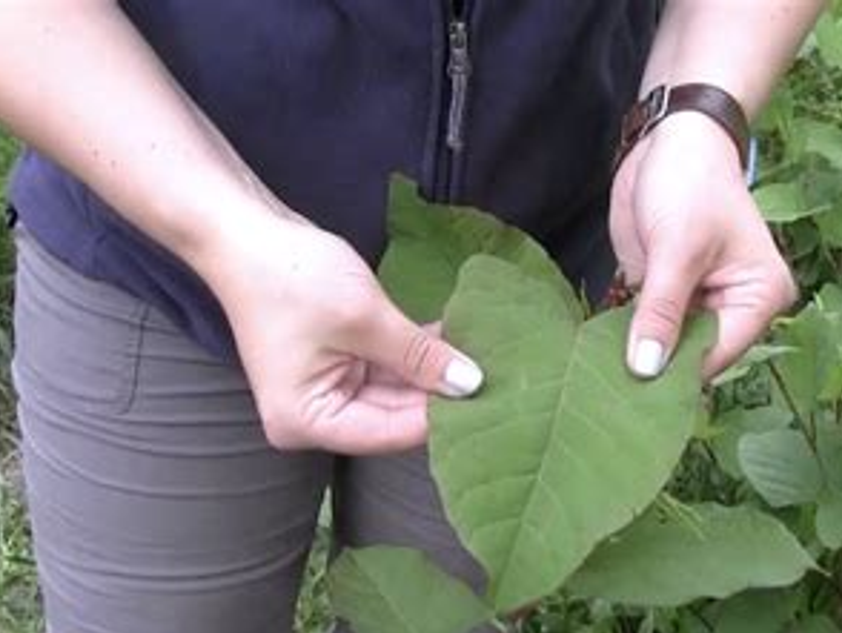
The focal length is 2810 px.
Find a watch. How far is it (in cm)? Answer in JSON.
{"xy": [685, 104], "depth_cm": 148.8}
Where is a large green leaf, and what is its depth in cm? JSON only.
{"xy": [551, 428], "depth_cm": 131.5}
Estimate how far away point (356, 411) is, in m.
1.36
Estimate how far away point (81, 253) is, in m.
1.55
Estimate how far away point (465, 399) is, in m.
1.32
